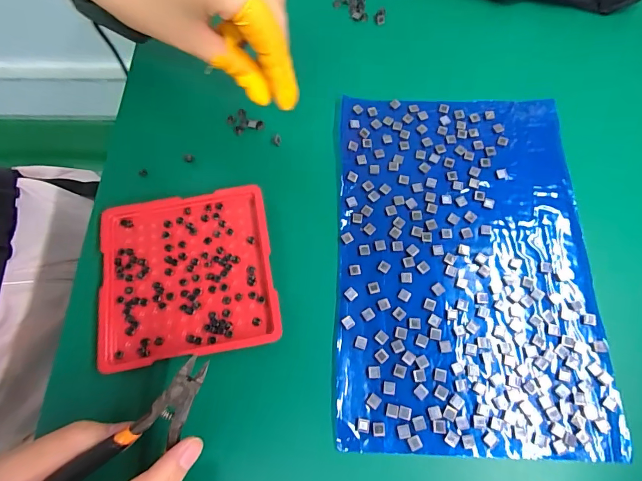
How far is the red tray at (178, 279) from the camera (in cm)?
23.6
